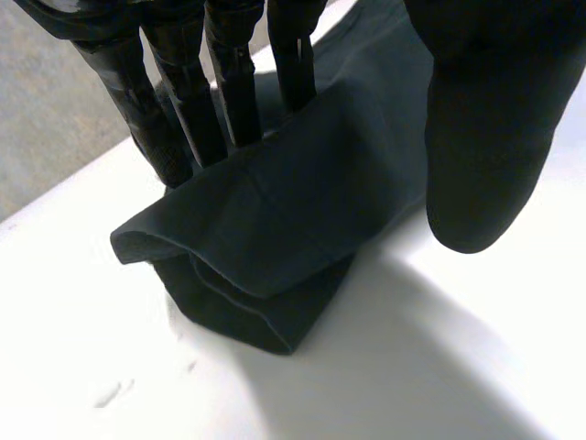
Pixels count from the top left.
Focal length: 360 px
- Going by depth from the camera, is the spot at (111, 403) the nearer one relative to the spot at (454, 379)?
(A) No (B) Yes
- (A)
